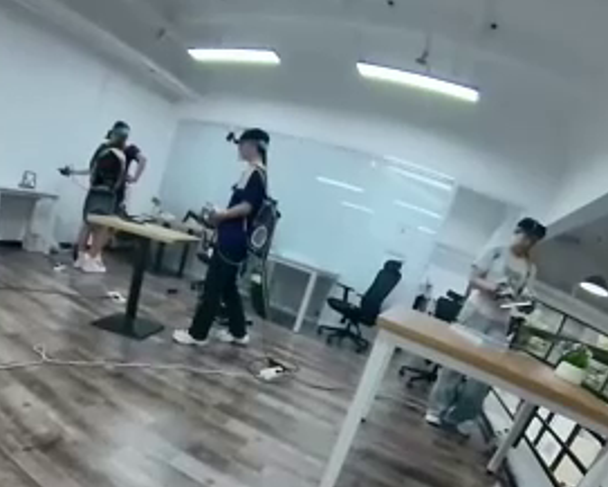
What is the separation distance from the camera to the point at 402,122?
4592mm

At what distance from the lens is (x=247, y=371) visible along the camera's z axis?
2.16 m

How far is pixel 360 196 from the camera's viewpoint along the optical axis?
4673mm

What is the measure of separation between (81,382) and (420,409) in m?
2.38

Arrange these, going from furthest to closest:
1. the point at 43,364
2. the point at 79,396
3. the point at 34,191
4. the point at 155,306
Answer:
the point at 34,191 > the point at 155,306 > the point at 43,364 > the point at 79,396

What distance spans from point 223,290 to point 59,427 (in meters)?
1.52

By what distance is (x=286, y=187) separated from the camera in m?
5.02

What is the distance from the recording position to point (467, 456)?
1.77 m

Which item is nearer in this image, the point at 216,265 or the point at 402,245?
the point at 216,265

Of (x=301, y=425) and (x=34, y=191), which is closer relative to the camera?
(x=301, y=425)

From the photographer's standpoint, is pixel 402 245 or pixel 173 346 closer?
pixel 173 346

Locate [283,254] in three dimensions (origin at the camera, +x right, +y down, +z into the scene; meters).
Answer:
(-0.241, 0.128, 4.159)

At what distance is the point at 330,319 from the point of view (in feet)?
14.33

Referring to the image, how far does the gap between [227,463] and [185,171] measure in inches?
203.83

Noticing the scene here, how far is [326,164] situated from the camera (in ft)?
16.05

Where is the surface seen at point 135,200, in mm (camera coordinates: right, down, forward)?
(-2698, -804, 5536)

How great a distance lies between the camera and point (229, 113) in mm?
5538

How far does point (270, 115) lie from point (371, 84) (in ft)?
4.89

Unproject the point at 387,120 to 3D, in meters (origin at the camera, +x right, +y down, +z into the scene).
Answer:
(1.062, -1.677, 4.669)

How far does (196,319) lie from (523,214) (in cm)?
418.2

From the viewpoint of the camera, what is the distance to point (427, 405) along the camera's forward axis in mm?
2528

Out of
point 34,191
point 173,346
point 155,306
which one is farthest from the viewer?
point 34,191

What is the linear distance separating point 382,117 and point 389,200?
1.14m
